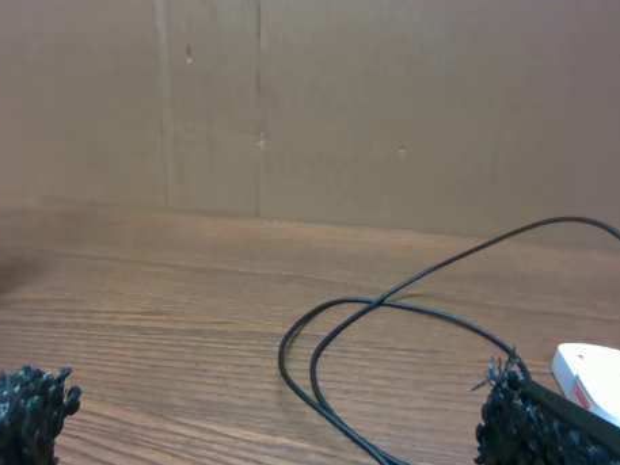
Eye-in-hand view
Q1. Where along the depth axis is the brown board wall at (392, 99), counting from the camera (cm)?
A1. about 57.4 cm

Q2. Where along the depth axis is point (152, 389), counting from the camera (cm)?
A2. about 34.3 cm

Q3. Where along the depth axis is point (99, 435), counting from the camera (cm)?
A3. about 30.1 cm

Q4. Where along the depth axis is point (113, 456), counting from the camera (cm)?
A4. about 28.7 cm

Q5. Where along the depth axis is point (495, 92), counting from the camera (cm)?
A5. about 55.3 cm

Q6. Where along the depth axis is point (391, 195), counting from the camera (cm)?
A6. about 62.2 cm

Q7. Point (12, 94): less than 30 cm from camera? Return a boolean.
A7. false

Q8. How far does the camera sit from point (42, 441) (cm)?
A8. about 8.4 cm

